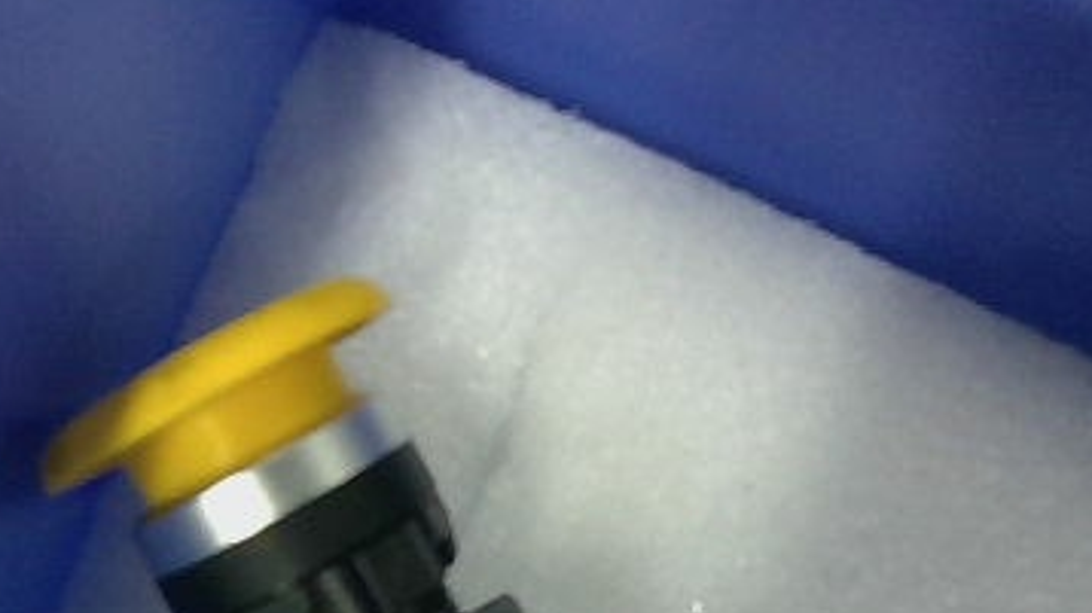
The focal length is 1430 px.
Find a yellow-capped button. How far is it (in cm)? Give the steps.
Position in the image: (251, 385)
Opposite edges: (67, 490), (368, 323)
Span in the image = √((368 - 67)² + (490 - 323)²) = 344 px
Physical span ≈ 3.5 cm
Distance = focal length × physical span / span in the image = 1430 × 3.5 / 344 = 14.5 cm
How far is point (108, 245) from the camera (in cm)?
14.8
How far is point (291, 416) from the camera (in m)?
0.134
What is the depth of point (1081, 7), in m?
0.131
